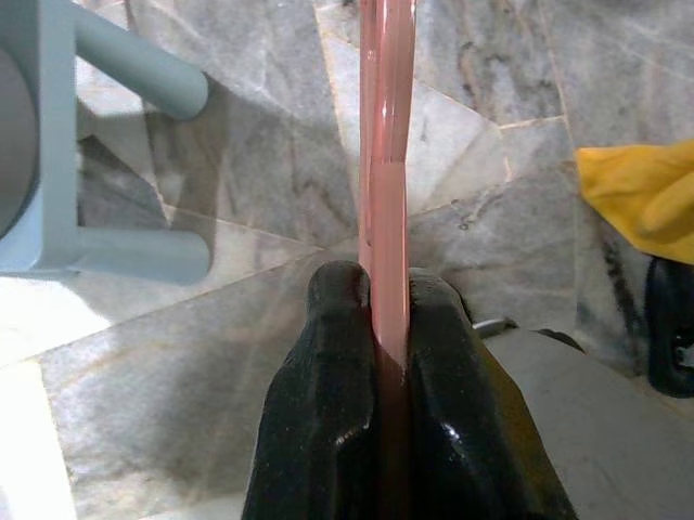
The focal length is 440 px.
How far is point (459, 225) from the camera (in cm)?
65.2
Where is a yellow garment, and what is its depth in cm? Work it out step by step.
Location: (640, 186)
Endpoints: (634, 145), (634, 246)
Size in the image = 246 - 145 = 101 px
Physical size: about 13.9 cm
Depth = focal length * physical size / size in the image = 440 * 13.9 / 101 = 60.6 cm
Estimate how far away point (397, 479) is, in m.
0.062
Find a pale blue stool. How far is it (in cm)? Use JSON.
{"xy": [45, 244], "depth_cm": 44.5}
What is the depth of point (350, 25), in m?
0.681
